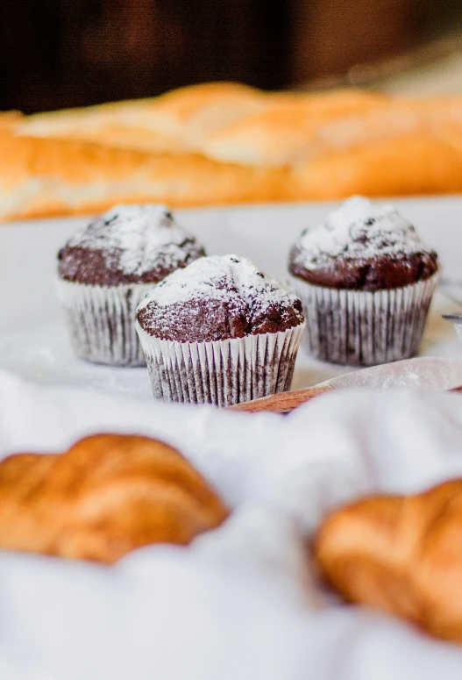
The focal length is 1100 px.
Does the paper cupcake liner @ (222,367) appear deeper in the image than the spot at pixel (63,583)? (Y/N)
Y.
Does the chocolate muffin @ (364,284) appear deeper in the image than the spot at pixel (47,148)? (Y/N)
N.
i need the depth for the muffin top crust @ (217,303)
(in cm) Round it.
44 centimetres.
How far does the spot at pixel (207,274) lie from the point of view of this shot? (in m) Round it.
0.45 metres.
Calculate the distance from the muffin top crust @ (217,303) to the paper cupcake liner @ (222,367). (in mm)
27 millimetres.
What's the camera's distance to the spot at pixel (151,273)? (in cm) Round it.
50 centimetres.
